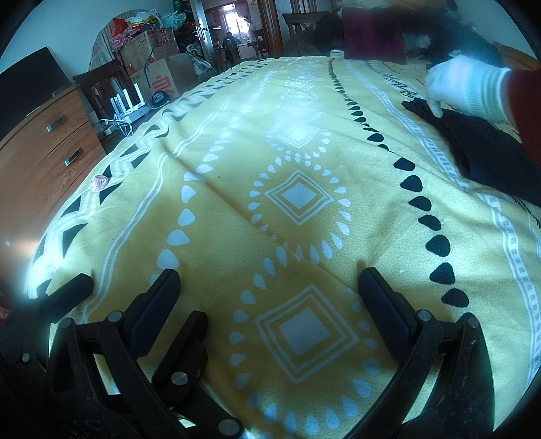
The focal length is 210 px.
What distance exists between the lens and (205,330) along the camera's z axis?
9.4cm

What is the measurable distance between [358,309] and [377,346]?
0.078 ft

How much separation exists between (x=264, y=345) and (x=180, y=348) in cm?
4.0

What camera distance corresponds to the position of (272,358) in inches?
3.24

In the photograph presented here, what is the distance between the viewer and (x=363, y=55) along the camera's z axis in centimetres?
105.2

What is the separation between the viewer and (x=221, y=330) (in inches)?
3.72

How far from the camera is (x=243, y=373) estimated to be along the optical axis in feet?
0.250

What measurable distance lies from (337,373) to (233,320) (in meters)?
0.059

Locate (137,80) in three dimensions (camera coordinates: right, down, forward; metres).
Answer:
(-1.798, -1.875, 2.005)

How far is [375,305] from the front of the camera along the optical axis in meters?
0.083

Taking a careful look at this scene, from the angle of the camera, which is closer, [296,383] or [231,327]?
[296,383]

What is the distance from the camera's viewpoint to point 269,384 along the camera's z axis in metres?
0.071

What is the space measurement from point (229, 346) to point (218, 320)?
0.054 feet

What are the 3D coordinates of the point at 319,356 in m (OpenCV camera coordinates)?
(0.025, 0.067, 0.080)

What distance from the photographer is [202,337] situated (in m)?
0.091

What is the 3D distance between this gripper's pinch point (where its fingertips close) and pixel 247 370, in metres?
0.064

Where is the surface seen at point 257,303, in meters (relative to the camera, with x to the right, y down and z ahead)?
(-0.005, 0.047, 0.104)

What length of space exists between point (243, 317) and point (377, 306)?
6.7 cm

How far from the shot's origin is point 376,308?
0.082 m

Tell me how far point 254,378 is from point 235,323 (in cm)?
3.1

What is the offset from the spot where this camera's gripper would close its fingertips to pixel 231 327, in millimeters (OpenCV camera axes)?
(-19, 21, -34)
